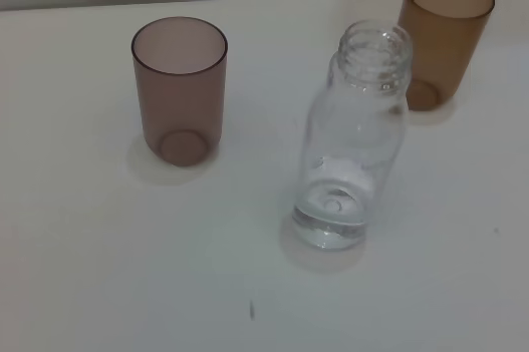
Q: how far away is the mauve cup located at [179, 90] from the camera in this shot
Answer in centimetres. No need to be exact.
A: I'd say 42 cm.
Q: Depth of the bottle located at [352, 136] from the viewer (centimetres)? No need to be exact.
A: Depth: 36 cm.
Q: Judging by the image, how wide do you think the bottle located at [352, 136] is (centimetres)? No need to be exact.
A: The bottle located at [352, 136]: about 6 cm.
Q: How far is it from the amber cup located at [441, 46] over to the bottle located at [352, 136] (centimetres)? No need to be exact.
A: I get 17 cm.
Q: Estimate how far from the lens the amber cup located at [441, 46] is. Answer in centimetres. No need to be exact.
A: 47 cm from the camera.
